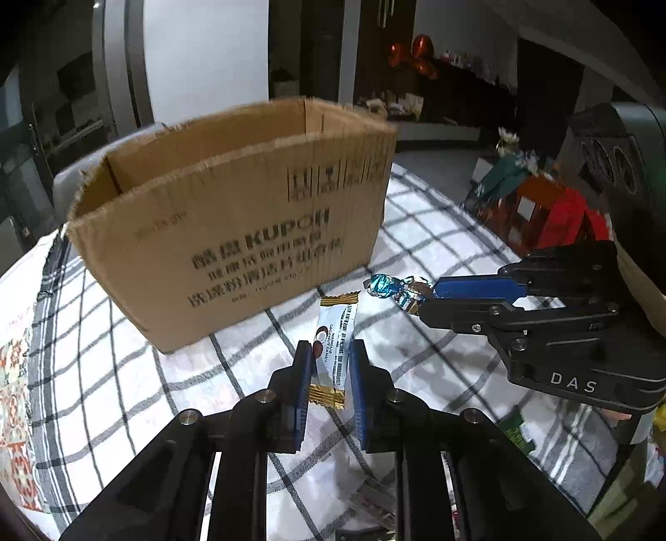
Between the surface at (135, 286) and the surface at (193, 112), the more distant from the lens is the surface at (193, 112).
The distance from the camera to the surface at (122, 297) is 12.6 centimeters.
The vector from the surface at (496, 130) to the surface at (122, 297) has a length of 435.8 centimeters.
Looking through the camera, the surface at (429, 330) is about 22.9 centimeters away.
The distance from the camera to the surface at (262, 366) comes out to 19.9 centimeters.
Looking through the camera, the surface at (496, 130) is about 272.6 centimeters away.
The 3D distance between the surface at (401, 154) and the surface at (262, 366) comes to 265.5 centimeters.
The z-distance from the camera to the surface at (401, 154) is 232.0 centimeters.
